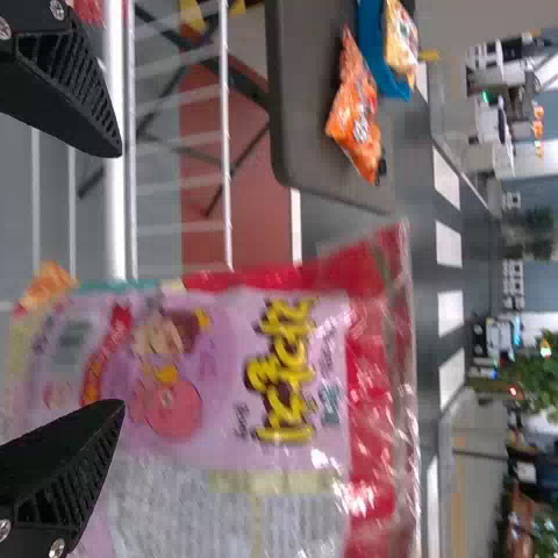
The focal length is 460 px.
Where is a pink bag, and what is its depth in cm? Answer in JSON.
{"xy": [222, 384], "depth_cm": 19.6}
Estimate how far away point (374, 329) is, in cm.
20.5
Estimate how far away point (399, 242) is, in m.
0.210
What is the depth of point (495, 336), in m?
7.077
